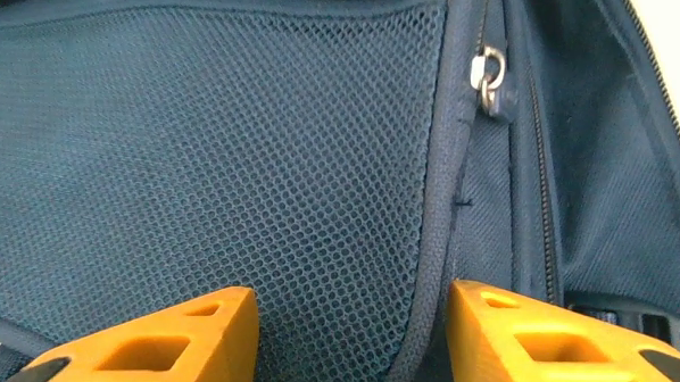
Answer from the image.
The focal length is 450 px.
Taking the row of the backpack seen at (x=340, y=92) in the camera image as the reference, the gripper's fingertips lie below it.
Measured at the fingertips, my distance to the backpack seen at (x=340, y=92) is 4.9 centimeters.
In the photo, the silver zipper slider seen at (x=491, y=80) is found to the right of the gripper.
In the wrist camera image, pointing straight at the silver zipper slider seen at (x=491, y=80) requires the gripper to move up.
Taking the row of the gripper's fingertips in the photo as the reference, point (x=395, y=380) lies below it.
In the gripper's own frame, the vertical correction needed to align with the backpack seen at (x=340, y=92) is 3.6 centimeters up.
